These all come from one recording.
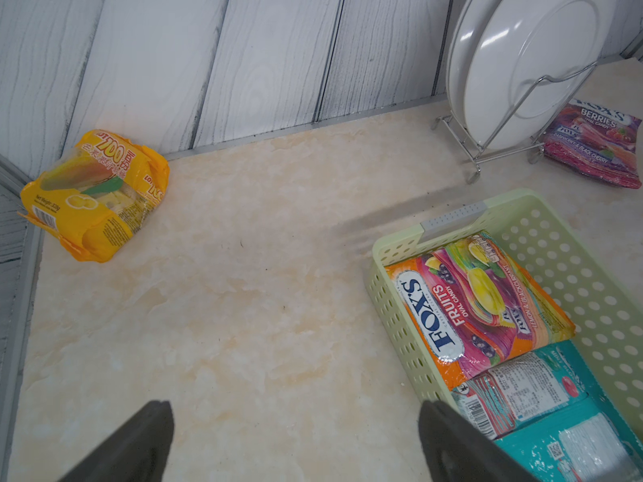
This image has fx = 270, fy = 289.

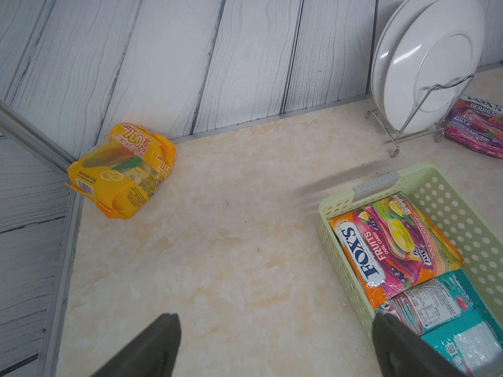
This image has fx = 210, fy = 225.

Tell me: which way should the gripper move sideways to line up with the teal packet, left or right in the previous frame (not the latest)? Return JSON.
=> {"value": "right"}
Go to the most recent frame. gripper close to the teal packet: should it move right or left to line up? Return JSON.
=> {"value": "right"}
